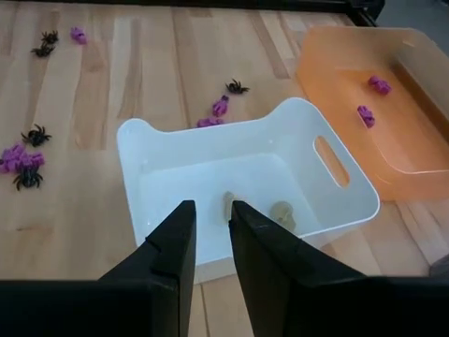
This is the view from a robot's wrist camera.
[request] If this photo were rotated a quarter turn anticlockwise, which part would the orange tray @ column 422, row 153 end up in, top or bottom?
[reply] Top.
[request] Because of the orange tray @ column 422, row 153, which side of the frame is the safe lane, right or left?
[reply] Left.
